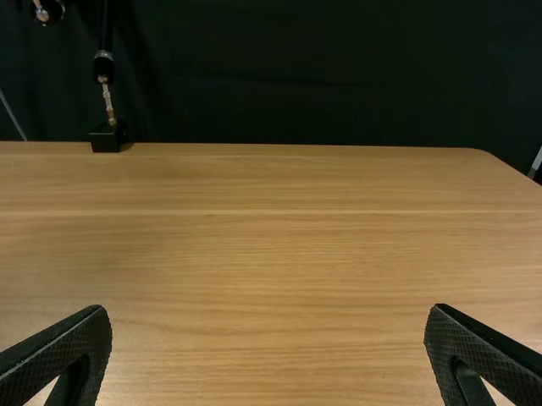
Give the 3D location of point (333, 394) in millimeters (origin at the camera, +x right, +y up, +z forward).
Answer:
(47, -132, 226)

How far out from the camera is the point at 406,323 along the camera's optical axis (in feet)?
0.917

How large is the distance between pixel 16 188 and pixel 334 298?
44.9 cm

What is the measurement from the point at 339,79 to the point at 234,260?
1.597 ft

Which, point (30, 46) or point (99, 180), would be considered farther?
point (30, 46)

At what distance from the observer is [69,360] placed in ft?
0.252

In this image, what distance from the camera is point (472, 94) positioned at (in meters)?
0.682

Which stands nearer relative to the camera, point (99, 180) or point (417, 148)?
point (99, 180)

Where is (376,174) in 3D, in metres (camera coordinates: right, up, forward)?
(0.178, 0.048, 0.526)

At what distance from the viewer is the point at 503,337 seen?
2.75 inches

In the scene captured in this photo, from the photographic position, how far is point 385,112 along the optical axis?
701 mm

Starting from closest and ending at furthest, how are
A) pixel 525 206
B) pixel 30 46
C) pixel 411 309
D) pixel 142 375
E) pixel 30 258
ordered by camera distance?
pixel 142 375 < pixel 411 309 < pixel 30 258 < pixel 525 206 < pixel 30 46

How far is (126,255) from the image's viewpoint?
34.2 centimetres

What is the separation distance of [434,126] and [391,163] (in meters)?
0.239

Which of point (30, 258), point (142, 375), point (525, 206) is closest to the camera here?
point (142, 375)

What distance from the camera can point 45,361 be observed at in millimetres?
69

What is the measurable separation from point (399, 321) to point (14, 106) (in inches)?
30.84

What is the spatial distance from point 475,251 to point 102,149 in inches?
22.49

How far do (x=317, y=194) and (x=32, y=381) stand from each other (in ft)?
1.369

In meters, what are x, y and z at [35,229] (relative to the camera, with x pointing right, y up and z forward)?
(-0.265, -0.029, 0.374)

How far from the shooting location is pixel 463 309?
0.965 ft

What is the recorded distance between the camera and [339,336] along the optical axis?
0.877ft

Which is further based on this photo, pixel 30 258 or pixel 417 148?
pixel 417 148
